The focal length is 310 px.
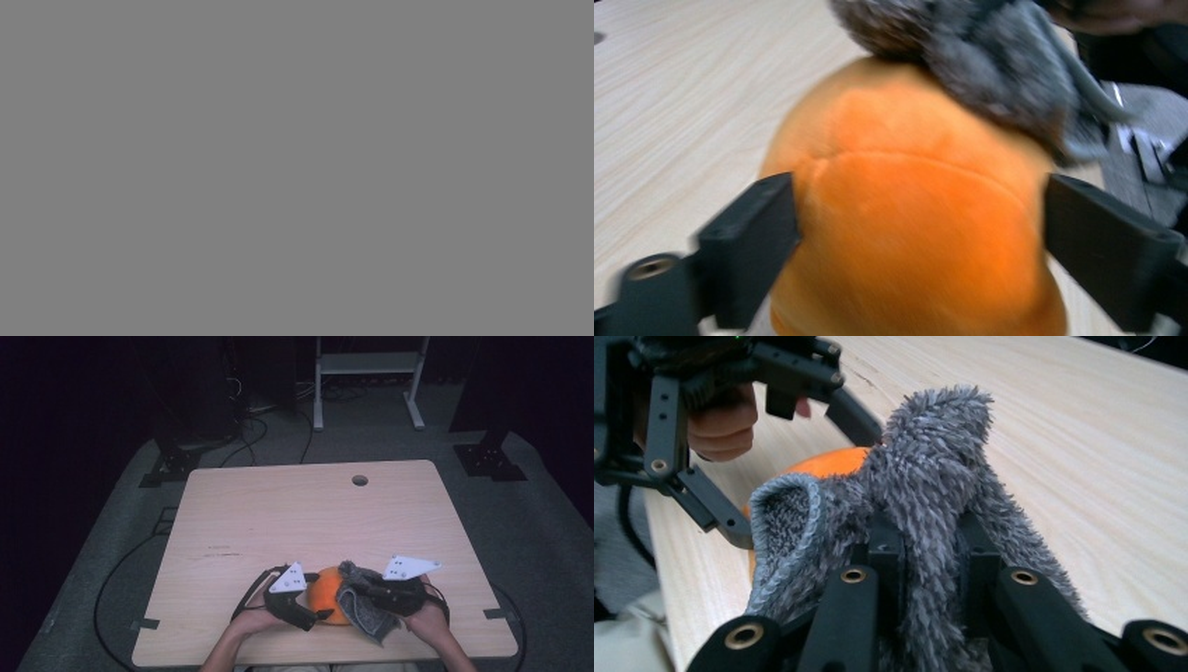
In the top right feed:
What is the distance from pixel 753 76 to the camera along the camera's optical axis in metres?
0.287

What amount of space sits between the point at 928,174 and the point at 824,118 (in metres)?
0.034

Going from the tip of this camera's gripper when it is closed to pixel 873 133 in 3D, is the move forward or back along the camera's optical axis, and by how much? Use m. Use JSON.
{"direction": "back", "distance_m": 0.030}

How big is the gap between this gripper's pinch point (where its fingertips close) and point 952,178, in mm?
39

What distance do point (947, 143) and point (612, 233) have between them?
201mm

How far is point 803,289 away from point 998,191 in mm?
60

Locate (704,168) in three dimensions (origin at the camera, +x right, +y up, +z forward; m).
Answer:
(-0.128, 0.000, 0.207)

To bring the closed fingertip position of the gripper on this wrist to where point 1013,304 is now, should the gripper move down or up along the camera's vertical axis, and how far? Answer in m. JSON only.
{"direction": "down", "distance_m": 0.026}

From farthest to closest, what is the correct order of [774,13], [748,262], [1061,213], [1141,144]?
[1141,144]
[774,13]
[1061,213]
[748,262]

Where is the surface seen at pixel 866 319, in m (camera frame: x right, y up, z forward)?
(-0.006, -0.040, 0.079)

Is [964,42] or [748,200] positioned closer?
[748,200]

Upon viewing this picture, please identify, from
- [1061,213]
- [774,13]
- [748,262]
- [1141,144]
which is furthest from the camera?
[1141,144]

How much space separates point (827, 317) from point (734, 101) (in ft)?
0.763

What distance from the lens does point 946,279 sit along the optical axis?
2.88 inches

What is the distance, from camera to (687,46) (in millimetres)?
324

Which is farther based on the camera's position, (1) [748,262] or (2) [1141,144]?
(2) [1141,144]

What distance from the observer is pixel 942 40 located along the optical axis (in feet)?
0.321

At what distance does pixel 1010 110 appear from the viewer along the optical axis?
0.316 ft

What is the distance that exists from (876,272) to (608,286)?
0.517ft

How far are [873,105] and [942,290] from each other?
56mm

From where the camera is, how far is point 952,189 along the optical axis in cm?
7.5

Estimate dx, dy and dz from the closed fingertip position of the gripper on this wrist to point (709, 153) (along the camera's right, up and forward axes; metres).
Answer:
(-0.140, 0.018, 0.104)

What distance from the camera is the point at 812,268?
8.3 cm

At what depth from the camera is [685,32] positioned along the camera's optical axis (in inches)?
13.62

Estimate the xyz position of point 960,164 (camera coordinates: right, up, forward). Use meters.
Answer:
(0.017, 0.001, 0.077)

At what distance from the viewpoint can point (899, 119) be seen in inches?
3.61
